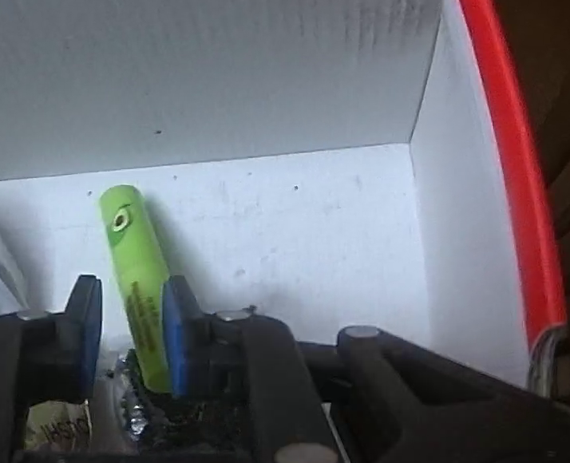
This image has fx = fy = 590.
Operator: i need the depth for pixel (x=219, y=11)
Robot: approx. 15.3 cm
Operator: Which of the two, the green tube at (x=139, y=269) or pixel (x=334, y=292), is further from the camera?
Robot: pixel (x=334, y=292)
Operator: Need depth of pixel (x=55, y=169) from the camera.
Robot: approx. 22.7 cm
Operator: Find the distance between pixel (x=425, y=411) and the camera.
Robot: approx. 7.2 cm
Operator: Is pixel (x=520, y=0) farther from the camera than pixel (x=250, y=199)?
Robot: yes
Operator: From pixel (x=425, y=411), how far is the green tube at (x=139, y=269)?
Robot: approx. 11.9 cm
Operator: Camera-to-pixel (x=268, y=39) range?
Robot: approx. 16.5 cm
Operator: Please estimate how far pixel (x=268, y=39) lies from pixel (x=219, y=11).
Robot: approx. 1.8 cm
